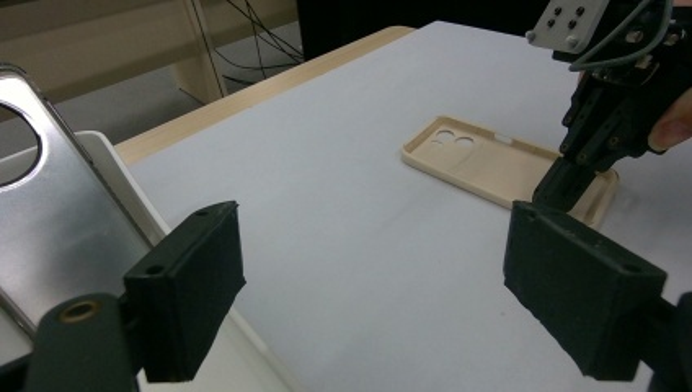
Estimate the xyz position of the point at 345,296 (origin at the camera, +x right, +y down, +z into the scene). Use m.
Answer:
(0.000, 0.065, 0.232)

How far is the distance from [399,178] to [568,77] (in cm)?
29.2

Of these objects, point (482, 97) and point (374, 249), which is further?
point (482, 97)

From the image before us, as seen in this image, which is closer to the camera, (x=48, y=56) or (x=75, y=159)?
(x=75, y=159)

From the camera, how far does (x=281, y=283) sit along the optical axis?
0.796 ft

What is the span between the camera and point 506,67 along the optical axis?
0.472m

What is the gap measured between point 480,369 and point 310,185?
7.68 inches

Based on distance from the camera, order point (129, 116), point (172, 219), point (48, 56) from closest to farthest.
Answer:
point (172, 219) < point (48, 56) < point (129, 116)

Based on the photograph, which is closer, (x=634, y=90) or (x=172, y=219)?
(x=634, y=90)

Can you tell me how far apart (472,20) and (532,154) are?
0.983 metres

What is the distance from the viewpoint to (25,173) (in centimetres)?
20.6

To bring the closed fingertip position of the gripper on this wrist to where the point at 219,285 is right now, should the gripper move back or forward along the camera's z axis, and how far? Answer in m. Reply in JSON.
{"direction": "back", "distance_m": 0.029}

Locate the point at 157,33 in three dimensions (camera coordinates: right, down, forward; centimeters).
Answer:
(-77.4, -67.1, 144.7)

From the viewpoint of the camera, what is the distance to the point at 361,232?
273mm

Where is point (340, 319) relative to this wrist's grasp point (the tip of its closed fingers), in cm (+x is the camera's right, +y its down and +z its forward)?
(-1.3, 6.9, 10.7)

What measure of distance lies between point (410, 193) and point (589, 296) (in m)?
0.236

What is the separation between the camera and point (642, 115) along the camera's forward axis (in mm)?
206

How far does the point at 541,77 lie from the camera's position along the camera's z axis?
444 mm

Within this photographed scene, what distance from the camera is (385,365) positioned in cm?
19.7

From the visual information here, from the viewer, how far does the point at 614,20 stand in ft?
0.628

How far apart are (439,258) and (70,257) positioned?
233mm

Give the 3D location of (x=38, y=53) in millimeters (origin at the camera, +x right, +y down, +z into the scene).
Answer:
(-1085, -507, 1244)

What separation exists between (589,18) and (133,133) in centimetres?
199.6

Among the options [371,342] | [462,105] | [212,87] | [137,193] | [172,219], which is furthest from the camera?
[212,87]

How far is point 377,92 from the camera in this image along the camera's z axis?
446mm

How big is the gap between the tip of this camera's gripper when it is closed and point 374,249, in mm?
150

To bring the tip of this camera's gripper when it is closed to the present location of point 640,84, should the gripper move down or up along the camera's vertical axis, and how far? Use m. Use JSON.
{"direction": "up", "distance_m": 0.073}
